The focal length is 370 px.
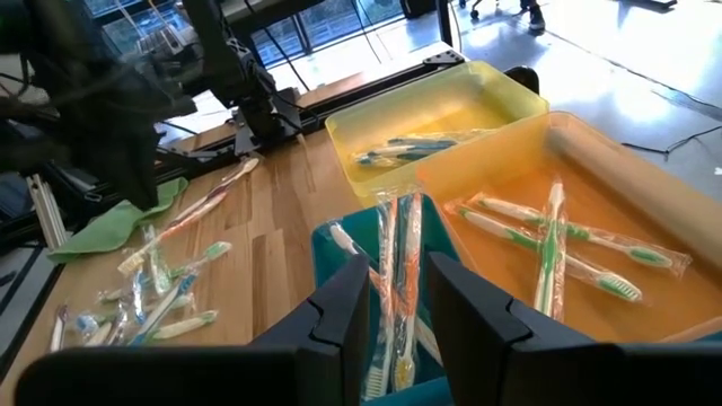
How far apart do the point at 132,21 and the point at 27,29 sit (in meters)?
3.401

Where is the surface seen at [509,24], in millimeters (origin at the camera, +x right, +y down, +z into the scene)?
(1124, -1422, 2893)

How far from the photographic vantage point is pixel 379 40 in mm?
3236

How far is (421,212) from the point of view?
35.1 cm

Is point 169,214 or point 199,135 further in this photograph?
point 199,135

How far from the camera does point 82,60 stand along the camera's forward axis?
303 millimetres

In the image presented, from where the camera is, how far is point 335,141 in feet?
1.721

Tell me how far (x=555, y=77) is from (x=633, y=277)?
7.279 ft

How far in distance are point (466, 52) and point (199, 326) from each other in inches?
111.36

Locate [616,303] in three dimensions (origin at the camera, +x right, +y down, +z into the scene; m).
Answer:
(0.207, 0.085, 0.303)

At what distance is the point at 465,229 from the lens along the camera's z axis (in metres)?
0.404

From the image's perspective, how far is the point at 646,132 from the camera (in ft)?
5.348

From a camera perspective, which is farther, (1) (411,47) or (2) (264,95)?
(1) (411,47)

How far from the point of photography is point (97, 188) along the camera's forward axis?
68.1 cm

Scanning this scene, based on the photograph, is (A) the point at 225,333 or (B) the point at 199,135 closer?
(A) the point at 225,333

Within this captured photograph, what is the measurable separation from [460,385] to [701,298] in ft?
1.053

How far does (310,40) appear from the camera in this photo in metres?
3.398

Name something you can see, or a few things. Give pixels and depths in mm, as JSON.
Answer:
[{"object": "wrapped pink brush", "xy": [411, 250], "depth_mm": 333}]
